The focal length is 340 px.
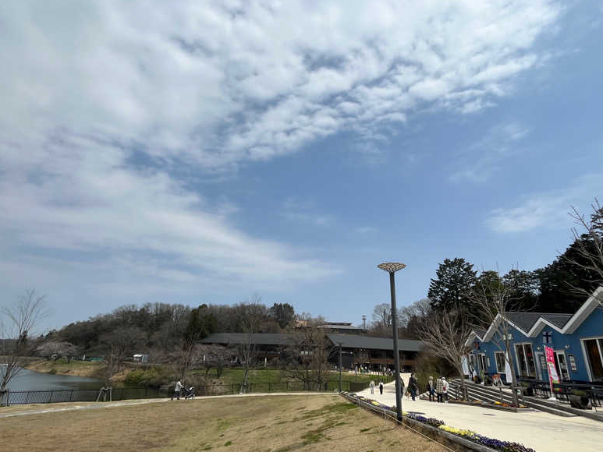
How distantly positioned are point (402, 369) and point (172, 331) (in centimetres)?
5171

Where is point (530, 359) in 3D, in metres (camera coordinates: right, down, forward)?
(16.73, 9.81, 25.04)

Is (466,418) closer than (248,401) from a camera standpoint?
Yes

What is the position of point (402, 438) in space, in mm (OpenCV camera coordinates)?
(2979, 6322, 10154)

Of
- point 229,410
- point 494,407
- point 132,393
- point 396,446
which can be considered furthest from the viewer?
point 132,393

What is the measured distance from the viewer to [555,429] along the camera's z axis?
36.4 feet

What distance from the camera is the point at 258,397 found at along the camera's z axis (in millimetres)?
32366

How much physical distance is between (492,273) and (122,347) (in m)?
68.6

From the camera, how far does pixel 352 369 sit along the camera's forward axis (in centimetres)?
6307

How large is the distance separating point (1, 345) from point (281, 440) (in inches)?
1097

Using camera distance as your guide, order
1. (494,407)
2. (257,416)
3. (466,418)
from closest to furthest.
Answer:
(466,418)
(494,407)
(257,416)

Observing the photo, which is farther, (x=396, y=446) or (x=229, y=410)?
(x=229, y=410)

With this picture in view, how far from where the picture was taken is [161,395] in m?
41.5

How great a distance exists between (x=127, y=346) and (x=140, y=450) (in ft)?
211

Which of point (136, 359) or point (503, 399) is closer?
point (503, 399)

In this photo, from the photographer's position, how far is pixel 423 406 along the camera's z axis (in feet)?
62.1

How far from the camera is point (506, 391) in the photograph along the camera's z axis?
22977mm

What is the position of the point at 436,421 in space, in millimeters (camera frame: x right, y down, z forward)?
(4201, 6134, 10679)

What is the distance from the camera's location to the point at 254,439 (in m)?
14.8

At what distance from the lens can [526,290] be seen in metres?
52.1

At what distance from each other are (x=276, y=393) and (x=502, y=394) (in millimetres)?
21995

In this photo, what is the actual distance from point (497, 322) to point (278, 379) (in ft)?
124

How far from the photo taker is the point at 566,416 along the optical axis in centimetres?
1445
